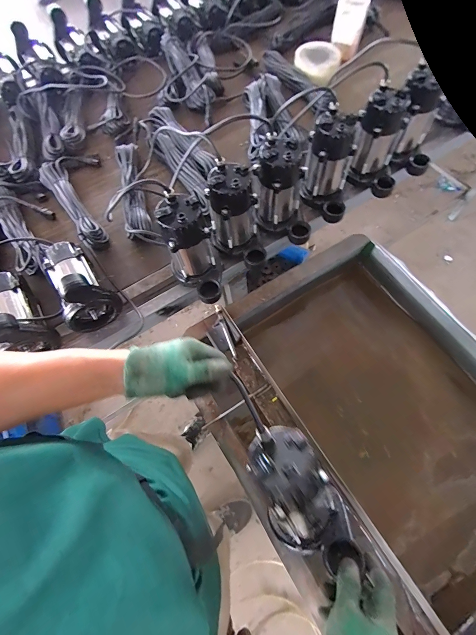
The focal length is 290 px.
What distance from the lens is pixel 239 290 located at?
83.8 centimetres

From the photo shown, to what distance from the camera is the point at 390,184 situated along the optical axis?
29.91 inches

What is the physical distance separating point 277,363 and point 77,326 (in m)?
0.499

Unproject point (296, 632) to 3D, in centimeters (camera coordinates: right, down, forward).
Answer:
(19.3, 104.8, 98.1)

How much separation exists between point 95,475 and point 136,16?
1421mm

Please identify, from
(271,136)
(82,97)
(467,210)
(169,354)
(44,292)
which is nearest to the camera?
(169,354)

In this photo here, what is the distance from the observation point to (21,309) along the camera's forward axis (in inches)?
26.39

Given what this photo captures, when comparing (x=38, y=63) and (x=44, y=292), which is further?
(x=38, y=63)

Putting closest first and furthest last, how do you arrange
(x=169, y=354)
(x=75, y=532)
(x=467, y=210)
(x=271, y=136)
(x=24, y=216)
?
(x=75, y=532) < (x=169, y=354) < (x=271, y=136) < (x=24, y=216) < (x=467, y=210)

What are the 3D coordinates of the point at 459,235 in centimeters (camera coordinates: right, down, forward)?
(115.6, -42.6, 154.2)

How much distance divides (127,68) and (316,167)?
2.643 feet

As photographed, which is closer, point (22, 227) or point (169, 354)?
point (169, 354)

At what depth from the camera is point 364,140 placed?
0.730 m

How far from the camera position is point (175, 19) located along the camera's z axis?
3.358ft

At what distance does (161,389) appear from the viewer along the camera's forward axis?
347 mm

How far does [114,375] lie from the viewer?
34.8cm

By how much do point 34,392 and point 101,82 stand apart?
1.015 meters

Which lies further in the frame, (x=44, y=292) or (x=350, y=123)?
(x=44, y=292)

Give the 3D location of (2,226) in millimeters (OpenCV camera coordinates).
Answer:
(-604, -233, 758)

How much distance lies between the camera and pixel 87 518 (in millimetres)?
246

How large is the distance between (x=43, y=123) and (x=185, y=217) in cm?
76.7

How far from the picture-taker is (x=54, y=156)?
0.865 m

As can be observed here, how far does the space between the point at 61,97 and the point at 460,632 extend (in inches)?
63.48
